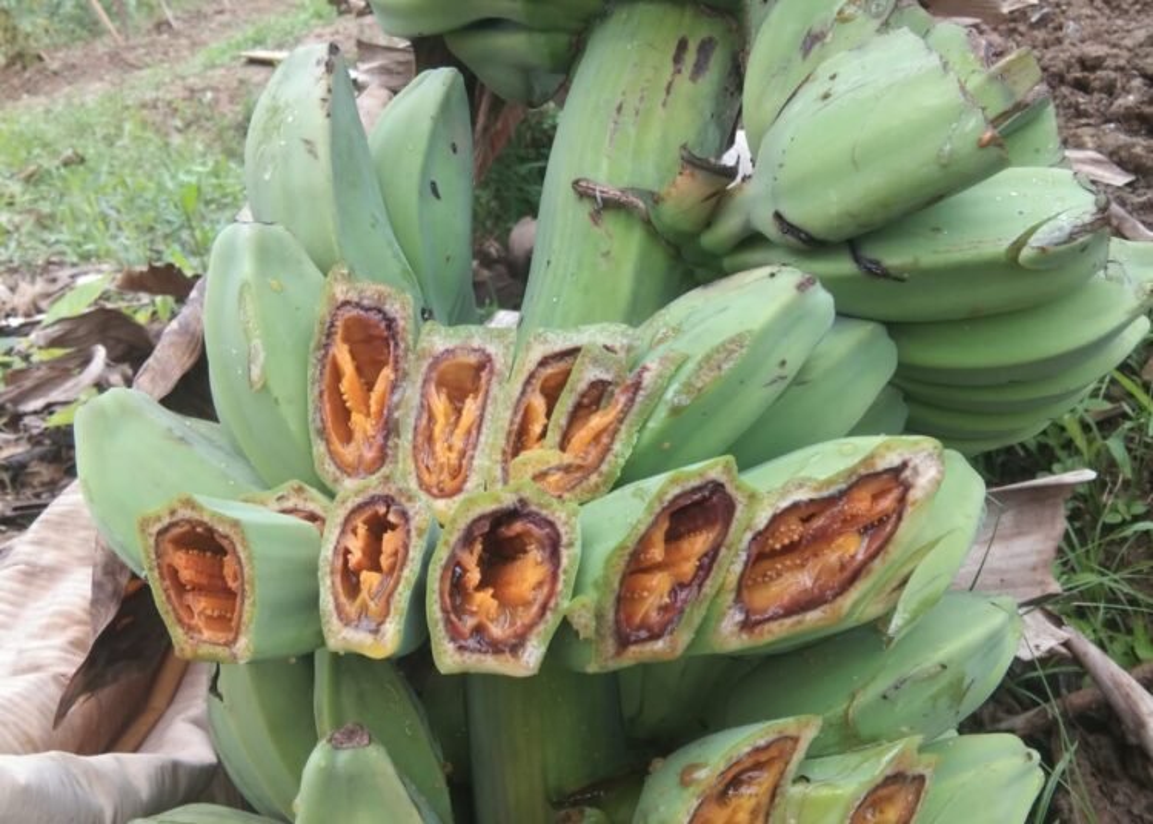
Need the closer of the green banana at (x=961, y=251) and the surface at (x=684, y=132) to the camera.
green banana at (x=961, y=251)
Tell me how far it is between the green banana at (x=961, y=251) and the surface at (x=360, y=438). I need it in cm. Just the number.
22.8
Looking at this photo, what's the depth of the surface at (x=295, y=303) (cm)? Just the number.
64.2
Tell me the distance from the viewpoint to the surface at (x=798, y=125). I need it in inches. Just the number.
25.5
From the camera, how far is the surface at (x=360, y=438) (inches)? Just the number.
24.0
